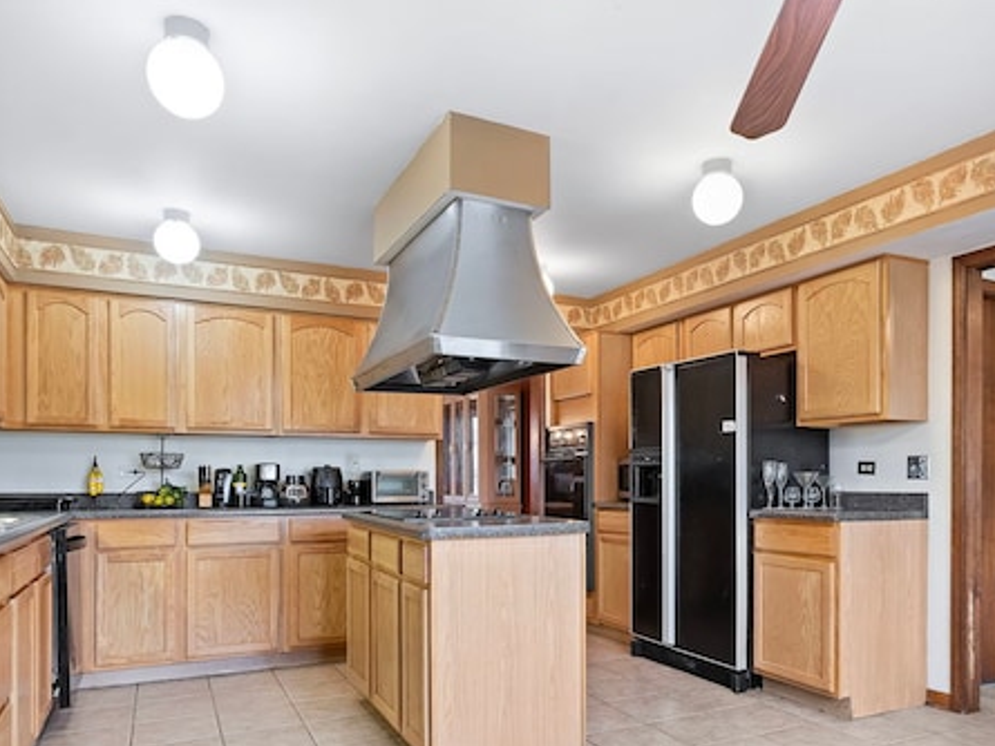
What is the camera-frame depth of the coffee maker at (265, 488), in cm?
453.1
